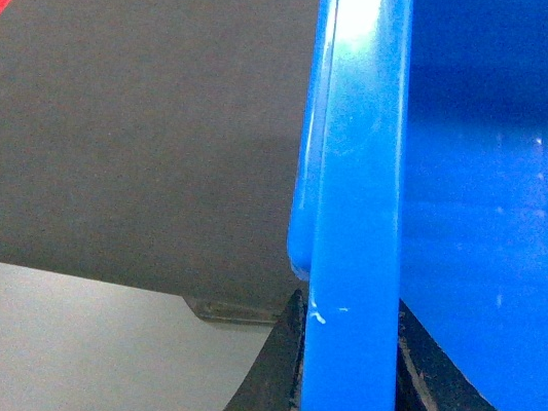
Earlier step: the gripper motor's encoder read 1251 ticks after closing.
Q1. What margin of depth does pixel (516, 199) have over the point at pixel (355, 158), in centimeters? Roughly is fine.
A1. 15

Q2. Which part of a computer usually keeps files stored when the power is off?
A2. The hard drive or SSD

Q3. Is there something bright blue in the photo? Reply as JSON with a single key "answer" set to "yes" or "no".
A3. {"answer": "yes"}

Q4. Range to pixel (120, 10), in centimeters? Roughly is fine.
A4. 55

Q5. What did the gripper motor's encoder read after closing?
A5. 1251 ticks

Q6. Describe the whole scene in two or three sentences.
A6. A close view shows a bright, glossy blue object with a rounded rim or edge filling the right side. To its left is a flat, dark grey-brown surface, with a lighter grey area below it. Black parts, probably the gripper's, poke in at the bottom edge, and a bit of red shows in the top left corner.

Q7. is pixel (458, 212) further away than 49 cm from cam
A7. no

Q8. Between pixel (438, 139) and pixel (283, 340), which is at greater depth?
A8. pixel (438, 139)

